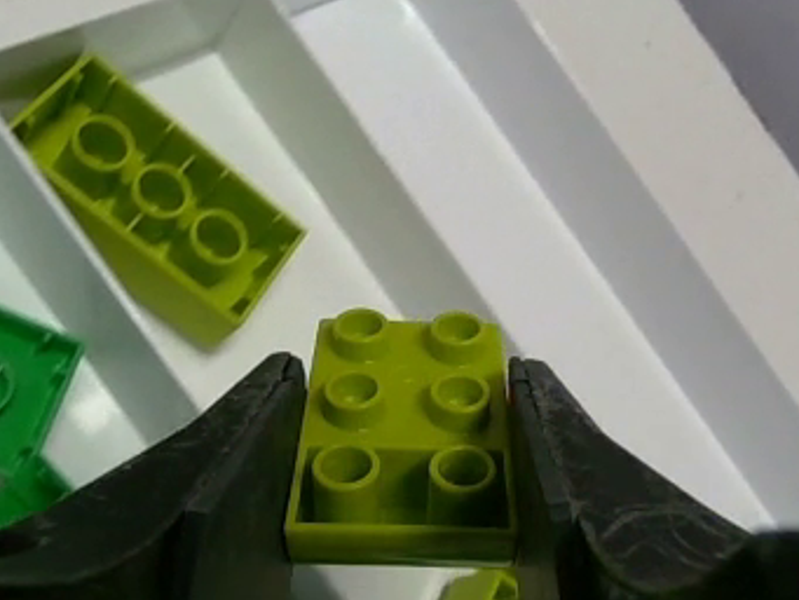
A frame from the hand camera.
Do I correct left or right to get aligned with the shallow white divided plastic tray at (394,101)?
For the shallow white divided plastic tray at (394,101), it's left.

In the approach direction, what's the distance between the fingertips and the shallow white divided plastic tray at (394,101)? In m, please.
0.142 meters or so.

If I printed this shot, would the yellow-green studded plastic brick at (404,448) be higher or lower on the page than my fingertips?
The yellow-green studded plastic brick at (404,448) is lower in the shot.

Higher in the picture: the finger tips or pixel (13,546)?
In the picture, the finger tips appear higher than pixel (13,546).

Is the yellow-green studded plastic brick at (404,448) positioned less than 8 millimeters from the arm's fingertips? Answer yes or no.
no

